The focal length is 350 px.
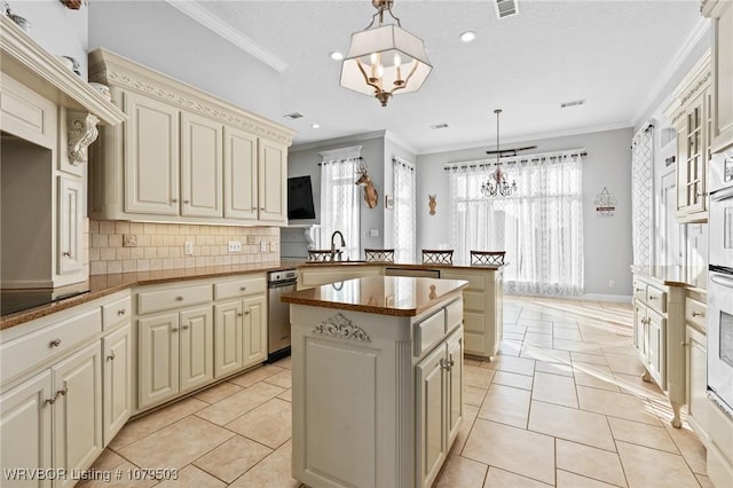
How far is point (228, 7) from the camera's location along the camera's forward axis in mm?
3031

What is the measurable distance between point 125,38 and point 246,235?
6.39 ft

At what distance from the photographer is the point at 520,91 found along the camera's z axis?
15.6 feet

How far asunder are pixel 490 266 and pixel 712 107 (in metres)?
2.04

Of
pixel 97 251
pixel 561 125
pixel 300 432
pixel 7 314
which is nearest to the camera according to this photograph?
pixel 7 314

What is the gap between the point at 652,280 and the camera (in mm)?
2537

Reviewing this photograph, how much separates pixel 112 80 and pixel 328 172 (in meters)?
4.87

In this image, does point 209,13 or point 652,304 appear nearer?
point 652,304

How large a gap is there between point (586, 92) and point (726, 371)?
4481 millimetres

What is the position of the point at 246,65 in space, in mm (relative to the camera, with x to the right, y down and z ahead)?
(-1275, -1897, 3682)

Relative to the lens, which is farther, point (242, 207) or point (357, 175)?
point (357, 175)

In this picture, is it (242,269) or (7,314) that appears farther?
(242,269)

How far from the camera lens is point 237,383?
9.59 feet

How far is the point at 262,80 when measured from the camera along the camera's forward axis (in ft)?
12.8

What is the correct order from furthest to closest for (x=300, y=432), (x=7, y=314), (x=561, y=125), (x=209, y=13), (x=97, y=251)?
(x=561, y=125) > (x=209, y=13) > (x=97, y=251) > (x=300, y=432) > (x=7, y=314)

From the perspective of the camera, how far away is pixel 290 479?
5.73 feet

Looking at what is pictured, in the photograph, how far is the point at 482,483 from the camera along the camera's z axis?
1.71 meters

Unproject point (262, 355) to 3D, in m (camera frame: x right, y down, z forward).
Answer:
(-0.97, 1.04, 3.22)

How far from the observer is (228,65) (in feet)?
11.4

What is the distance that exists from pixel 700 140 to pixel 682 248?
2318 mm

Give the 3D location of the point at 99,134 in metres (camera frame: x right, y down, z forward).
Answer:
(-1.88, -0.77, 2.42)

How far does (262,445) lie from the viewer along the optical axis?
205cm

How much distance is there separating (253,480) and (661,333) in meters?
2.72
